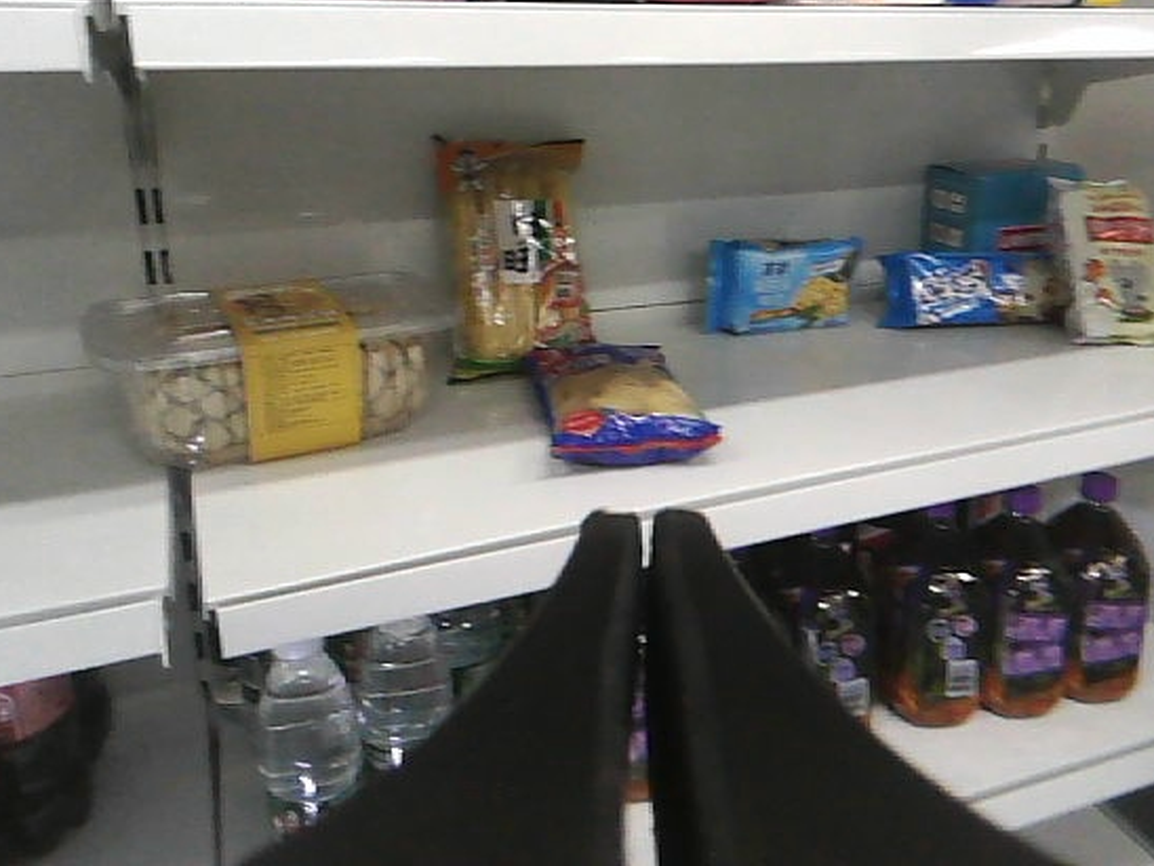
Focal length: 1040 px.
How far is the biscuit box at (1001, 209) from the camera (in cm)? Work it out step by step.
True size ≈ 9.3 cm
Endpoints: (1001, 161), (1001, 249)
Size in pixels = 249 − 161 = 88 px
Distance from the camera = focal length × true size ÷ size in pixels = 1040 × 9.3 ÷ 88 = 109.9 cm
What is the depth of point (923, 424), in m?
0.788
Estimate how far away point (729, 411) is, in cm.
79.3
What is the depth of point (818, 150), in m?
1.036
